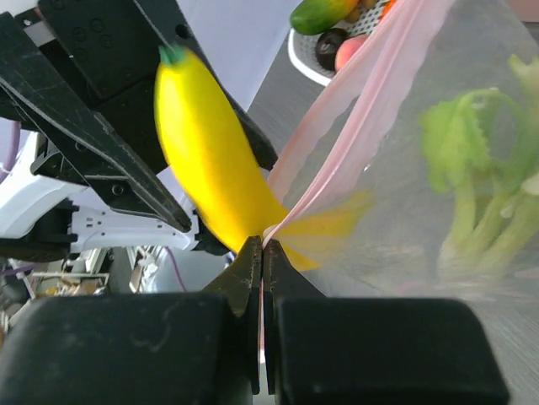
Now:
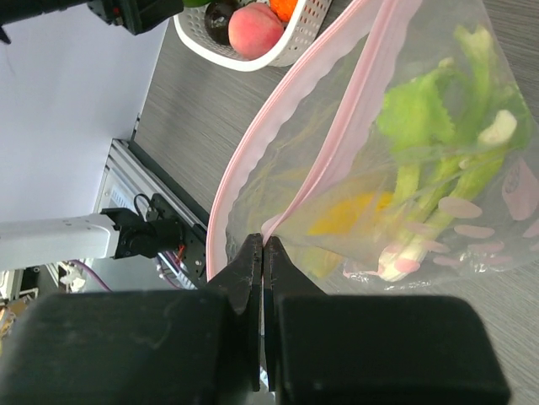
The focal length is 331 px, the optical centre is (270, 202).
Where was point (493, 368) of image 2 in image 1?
on the gripper
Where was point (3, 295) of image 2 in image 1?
[87, 268]
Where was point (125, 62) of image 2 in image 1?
[234, 79]
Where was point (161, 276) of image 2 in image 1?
hidden
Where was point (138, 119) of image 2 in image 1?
hidden
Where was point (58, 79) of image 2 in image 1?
hidden
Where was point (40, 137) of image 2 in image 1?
hidden
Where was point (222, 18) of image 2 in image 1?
[332, 46]
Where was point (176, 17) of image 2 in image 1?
[290, 41]
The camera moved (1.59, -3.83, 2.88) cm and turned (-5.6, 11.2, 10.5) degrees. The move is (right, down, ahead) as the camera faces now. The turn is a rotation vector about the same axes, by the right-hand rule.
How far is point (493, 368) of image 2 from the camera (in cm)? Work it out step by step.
In image 1: it moves with the camera, so can't triangulate
Depth ≈ 3.1 cm
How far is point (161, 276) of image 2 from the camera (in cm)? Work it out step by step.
In image 1: hidden, so can't triangulate
Depth ≈ 69.5 cm
